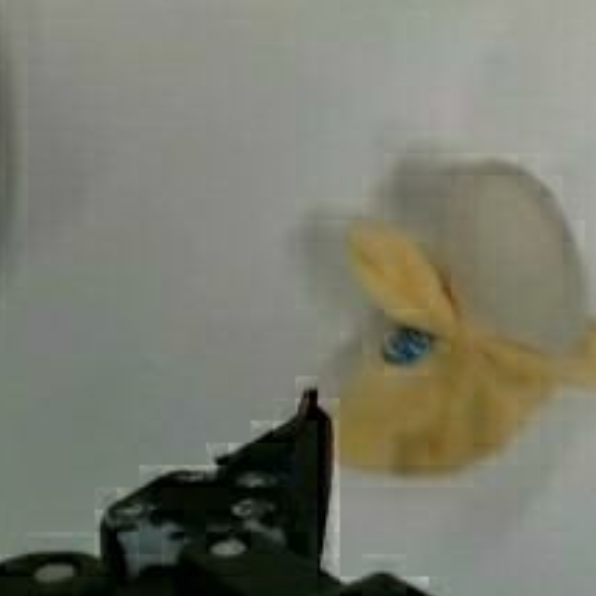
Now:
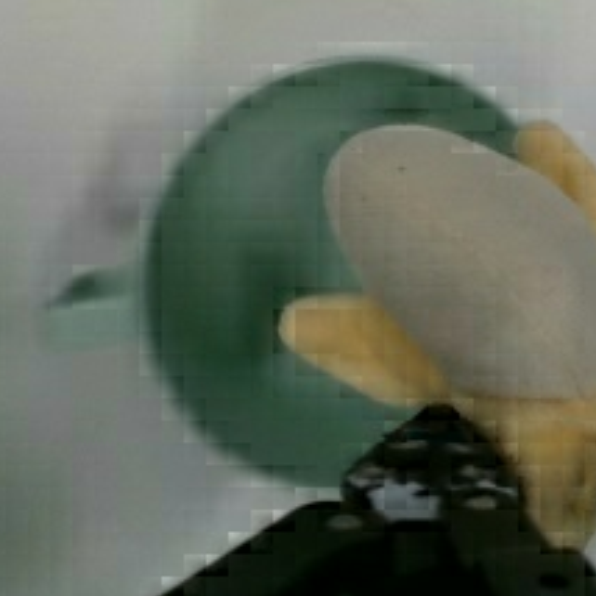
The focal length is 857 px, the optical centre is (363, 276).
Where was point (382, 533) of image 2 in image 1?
on the gripper
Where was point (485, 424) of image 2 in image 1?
moved
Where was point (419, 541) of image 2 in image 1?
on the gripper
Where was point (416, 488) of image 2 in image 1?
on the gripper
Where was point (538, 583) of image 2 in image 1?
on the gripper
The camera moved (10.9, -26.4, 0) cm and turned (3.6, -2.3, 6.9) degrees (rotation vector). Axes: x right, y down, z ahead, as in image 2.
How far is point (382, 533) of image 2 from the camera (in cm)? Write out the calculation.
Same point in image 1: it moves with the camera, so can't triangulate
Estimated depth ~ 11.0 cm
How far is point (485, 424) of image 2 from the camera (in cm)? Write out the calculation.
Same point in image 1: it moved, so can't triangulate
Estimated depth ~ 16.7 cm
